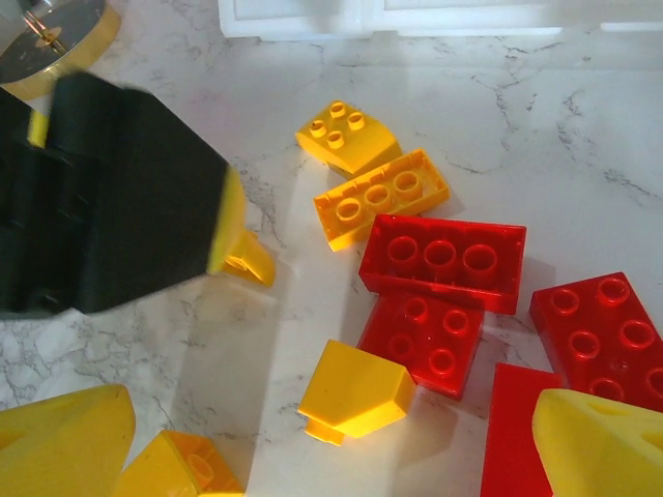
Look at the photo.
- Check whether the yellow brick at pixel column 406, row 186 lies right of the TCP. Reply YES or NO.
- YES
- Robot, how far are your fingertips from the yellow block at pixel column 342, row 137?
- Roughly 0.161 metres.
- If we only count the gripper's forward direction, how far is the yellow brick at pixel column 406, row 186 from the fingertips?
- 0.137 metres in the pointing direction.
- Tell me the sideways distance I'd have to cover to line up with the yellow lego at pixel column 359, row 392.
- Roughly 0.009 metres to the right for the yellow lego at pixel column 359, row 392.
- Vertically, in the gripper's view, how far is the yellow brick at pixel column 406, row 186 from the jaws' center line?
- Nudge it 0.014 metres up.
